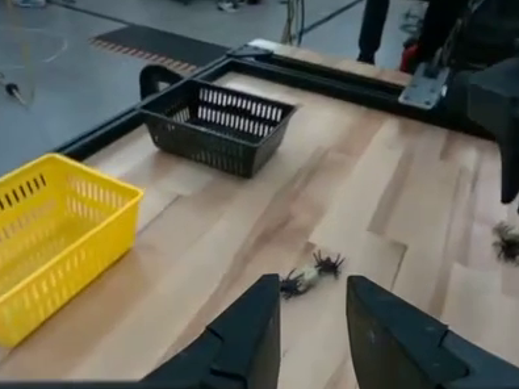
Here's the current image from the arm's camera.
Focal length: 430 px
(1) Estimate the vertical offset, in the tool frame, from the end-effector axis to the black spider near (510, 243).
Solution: down 11.2 cm
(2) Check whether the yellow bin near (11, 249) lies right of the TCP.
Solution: no
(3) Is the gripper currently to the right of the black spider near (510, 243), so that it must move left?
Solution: no
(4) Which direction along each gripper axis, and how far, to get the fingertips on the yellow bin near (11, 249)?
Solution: left 23.7 cm, then down 9.1 cm, then forward 23.3 cm
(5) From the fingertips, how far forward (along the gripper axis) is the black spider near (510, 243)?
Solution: about 29.3 cm
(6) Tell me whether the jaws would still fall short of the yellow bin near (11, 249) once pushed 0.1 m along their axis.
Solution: yes
